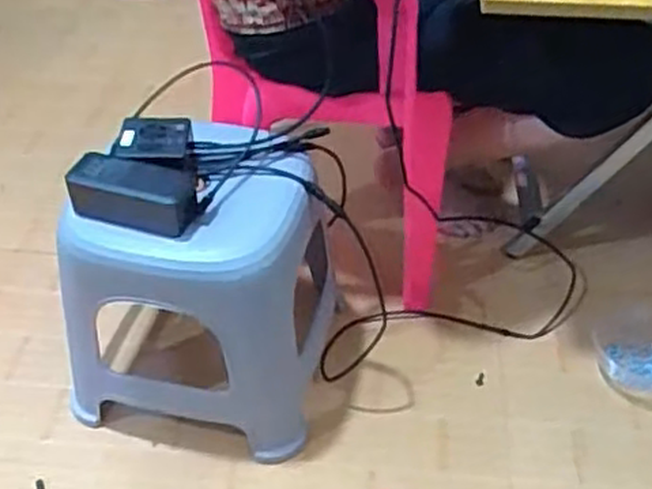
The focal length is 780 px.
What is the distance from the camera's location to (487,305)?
115.7 centimetres

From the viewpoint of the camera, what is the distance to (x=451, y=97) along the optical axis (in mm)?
994

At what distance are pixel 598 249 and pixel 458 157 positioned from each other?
1.026 ft

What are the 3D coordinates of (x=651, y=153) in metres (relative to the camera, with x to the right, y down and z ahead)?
(0.510, -0.143, 1.233)

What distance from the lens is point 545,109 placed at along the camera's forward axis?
1.021m

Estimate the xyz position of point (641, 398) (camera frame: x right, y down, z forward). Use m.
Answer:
(0.424, 0.207, 1.055)

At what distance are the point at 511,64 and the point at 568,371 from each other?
42.5 cm

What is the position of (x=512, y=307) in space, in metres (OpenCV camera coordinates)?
(0.275, 0.092, 1.157)

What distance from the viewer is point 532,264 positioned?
122.8cm

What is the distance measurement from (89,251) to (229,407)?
0.249 meters

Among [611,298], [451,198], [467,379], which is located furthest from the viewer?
[451,198]

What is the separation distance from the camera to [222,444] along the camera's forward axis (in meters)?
0.990

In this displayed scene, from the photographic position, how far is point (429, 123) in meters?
1.016

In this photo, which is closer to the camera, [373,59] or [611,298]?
[373,59]

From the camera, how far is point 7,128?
1472 millimetres

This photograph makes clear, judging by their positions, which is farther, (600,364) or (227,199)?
(600,364)

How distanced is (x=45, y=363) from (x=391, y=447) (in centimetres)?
48.5

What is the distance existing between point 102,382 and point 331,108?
1.459 ft

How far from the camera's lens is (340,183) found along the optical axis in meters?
1.015

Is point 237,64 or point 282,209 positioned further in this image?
point 237,64

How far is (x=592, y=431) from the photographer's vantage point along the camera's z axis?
3.258 ft

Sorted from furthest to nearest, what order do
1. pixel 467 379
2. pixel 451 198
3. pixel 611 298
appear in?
pixel 451 198 → pixel 611 298 → pixel 467 379

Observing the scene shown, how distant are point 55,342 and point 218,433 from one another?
284mm
